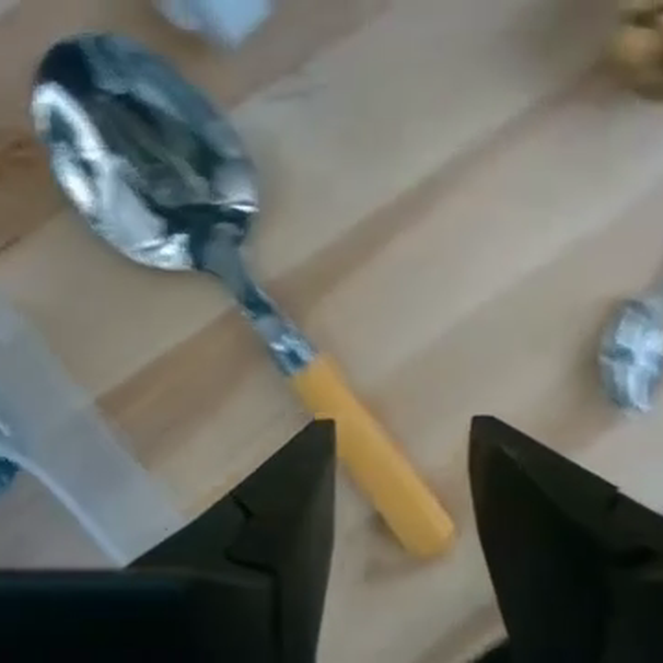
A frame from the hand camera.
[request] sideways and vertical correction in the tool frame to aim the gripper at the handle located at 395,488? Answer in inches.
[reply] Right: 0.2 in and down: 2.4 in.
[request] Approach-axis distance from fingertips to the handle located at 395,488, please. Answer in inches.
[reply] 2.9 in.
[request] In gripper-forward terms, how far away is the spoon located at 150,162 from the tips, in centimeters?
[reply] 4.6 cm.
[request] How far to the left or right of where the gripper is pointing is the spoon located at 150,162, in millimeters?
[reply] Left: 56 mm.
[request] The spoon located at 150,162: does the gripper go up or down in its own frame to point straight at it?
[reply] Up.
